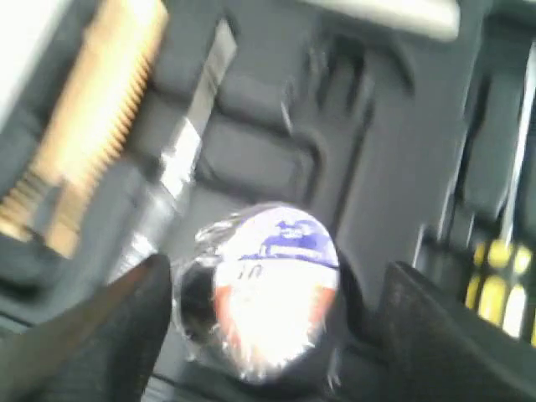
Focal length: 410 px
Q1. Operator check: the screwdriver @ column 496, row 295 left or right of TCP?
A1. The answer is right.

